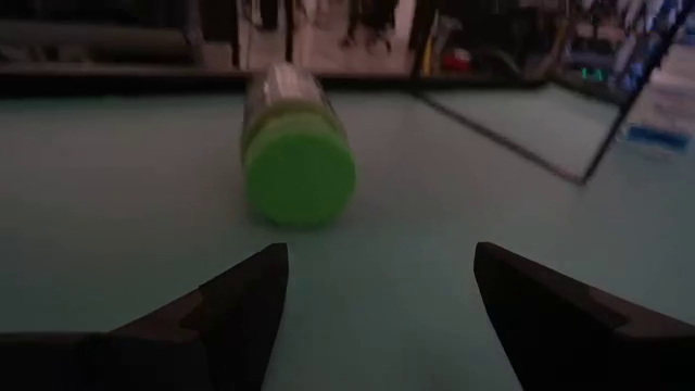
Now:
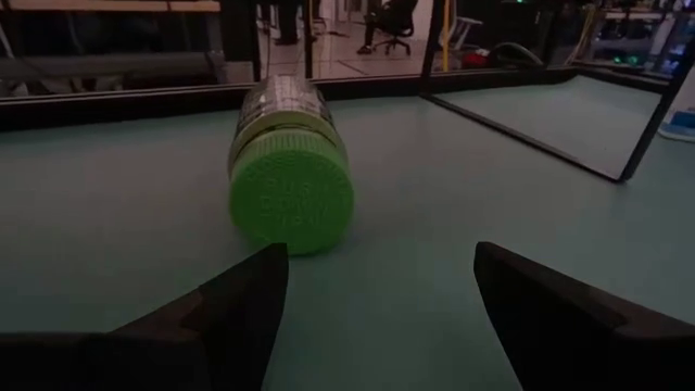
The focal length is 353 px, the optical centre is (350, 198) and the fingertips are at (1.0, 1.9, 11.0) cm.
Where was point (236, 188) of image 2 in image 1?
[252, 172]
